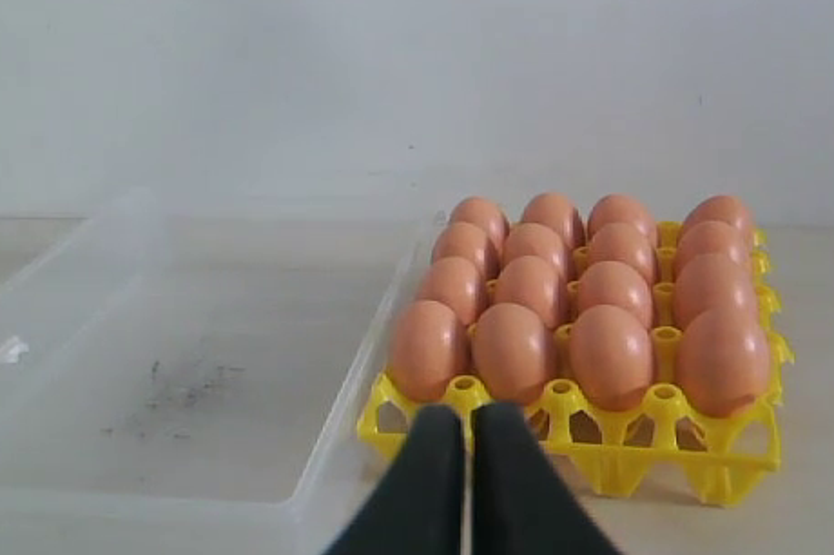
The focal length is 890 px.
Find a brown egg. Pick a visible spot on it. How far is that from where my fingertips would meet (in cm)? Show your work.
Where the fingertips would meet: at (473, 465), depth ≈ 12.0 cm
Brown egg: at (611, 350), depth ≈ 41.1 cm
Forward = object depth - fingertip depth = 41.1 - 12.0 = 29.1 cm
Right of the fingertips ≈ 6.2 cm
Down from the fingertips ≈ 2.5 cm
Straight-line distance = √(forward² + right² + down²) = √(29.1² + 6.2² + 2.5²) = 29.9 cm
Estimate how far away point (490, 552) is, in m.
0.091
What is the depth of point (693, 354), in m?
0.424
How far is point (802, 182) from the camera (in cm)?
65.5
